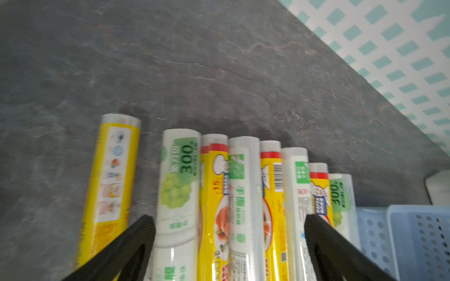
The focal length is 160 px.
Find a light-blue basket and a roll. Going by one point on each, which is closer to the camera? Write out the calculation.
Light-blue basket: at (403, 232), depth: about 35.7 cm
Roll: at (246, 192), depth: about 20.7 cm
Depths: 20.7 < 35.7
Closer: roll
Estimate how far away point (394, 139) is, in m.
0.438
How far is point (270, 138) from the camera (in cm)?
29.2
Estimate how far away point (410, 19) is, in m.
0.339
